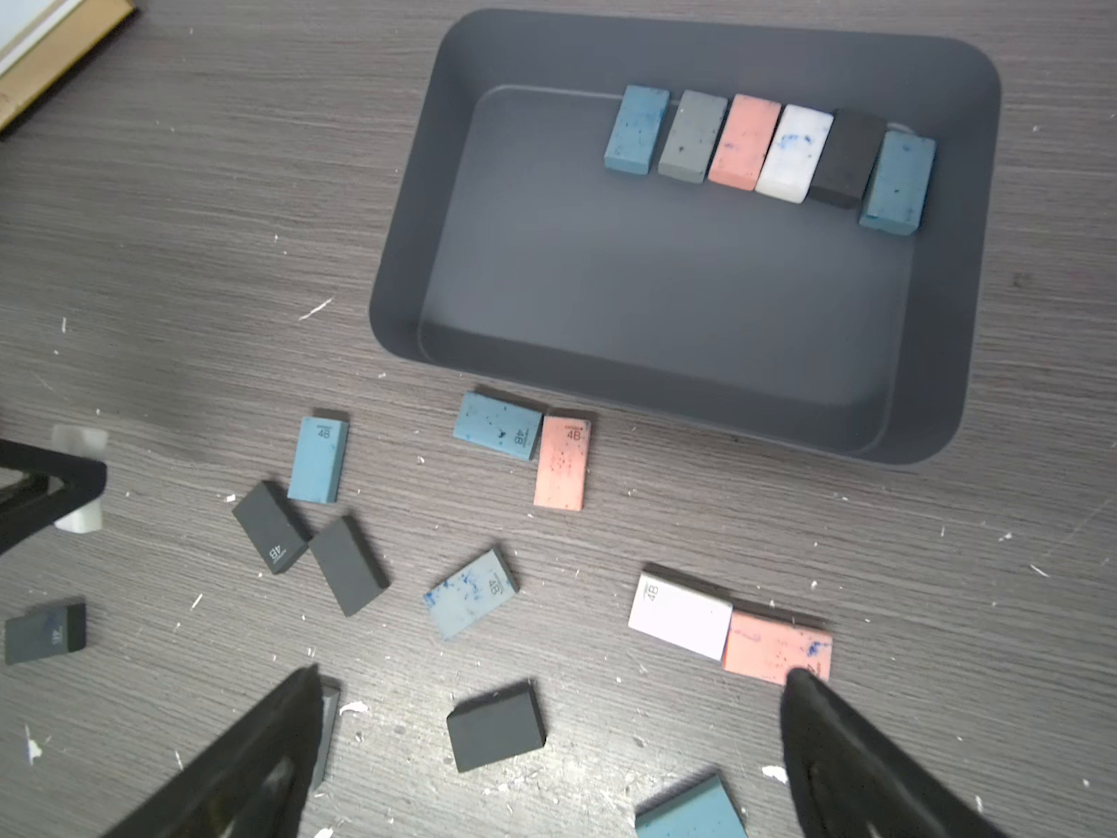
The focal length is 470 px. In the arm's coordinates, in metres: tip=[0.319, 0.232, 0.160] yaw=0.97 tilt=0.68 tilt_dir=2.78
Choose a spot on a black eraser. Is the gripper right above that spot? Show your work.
Black eraser: pixel (496, 728)
Spot straight below the gripper: (621, 589)
Offset right in the image ≈ -0.061 m
Offset up in the image ≈ -0.062 m
Image right, in the arm's axes = (cos(yaw), sin(yaw)) = (cos(0.97), sin(0.97)) = (0.565, 0.825)
Image up, in the arm's axes = (-sin(yaw), cos(yaw)) = (-0.825, 0.565)
Move = offset right × image right + offset up × image up = -0.061 × (0.565, 0.825) + (-0.062) × (-0.825, 0.565) = (0.017, -0.085) m
Target = tip + move = (0.319, 0.232) + (0.017, -0.085) = (0.336, 0.147) m
Length of the move = √(0.017² + (-0.085)²) = 0.087 m
Lined up (within 0.02 m)? 0.087 ≥ 0.02, so no
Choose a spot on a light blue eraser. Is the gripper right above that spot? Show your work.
Light blue eraser: pixel (501, 426)
Spot straight below the gripper: (621, 589)
Offset right in the image ≈ -0.061 m
Offset up in the image ≈ 0.077 m
Image right, in the arm's axes = (cos(yaw), sin(yaw)) = (cos(0.97), sin(0.97)) = (0.565, 0.825)
Image up, in the arm's axes = (-sin(yaw), cos(yaw)) = (-0.825, 0.565)
Move = offset right × image right + offset up × image up = -0.061 × (0.565, 0.825) + 0.077 × (-0.825, 0.565) = (-0.098, -0.007) m
Target = tip + move = (0.319, 0.232) + (-0.098, -0.007) = (0.221, 0.225) m
Length of the move = √((-0.098)² + (-0.007)²) = 0.098 m
Lined up (within 0.02 m)? 0.098 ≥ 0.02, so no
